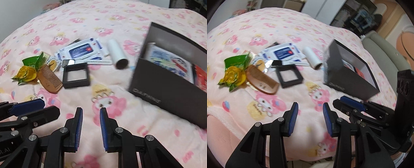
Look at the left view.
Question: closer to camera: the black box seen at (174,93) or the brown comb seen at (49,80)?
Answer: The black box

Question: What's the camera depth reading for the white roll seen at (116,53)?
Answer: ~28.0 cm

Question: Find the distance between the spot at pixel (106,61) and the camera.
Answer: ~30.3 cm

